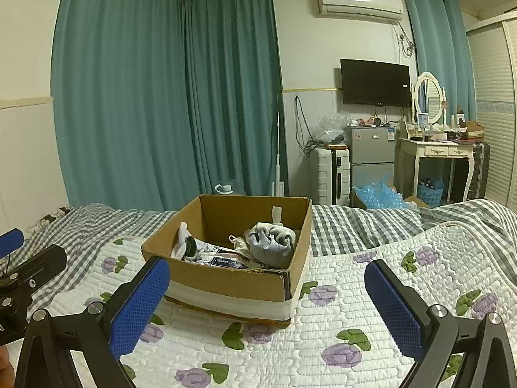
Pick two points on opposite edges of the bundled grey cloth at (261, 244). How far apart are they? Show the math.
Real span ~ 6.9 cm
Edge pixels: (244, 241), (294, 250)
Apparent span = sqrt((294 - 244)**2 + (250 - 241)**2) = 51 px
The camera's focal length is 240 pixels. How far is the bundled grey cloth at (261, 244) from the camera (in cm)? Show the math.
Distance from the camera = focal length * real span / apparent span = 240 * 6.9 / 51 = 32.5 cm
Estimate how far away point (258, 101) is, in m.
2.057
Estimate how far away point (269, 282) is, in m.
0.232
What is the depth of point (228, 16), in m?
1.799
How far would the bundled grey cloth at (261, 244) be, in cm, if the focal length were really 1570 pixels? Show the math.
Distance from the camera = focal length * real span / apparent span = 1570 * 6.9 / 51 = 212.4 cm
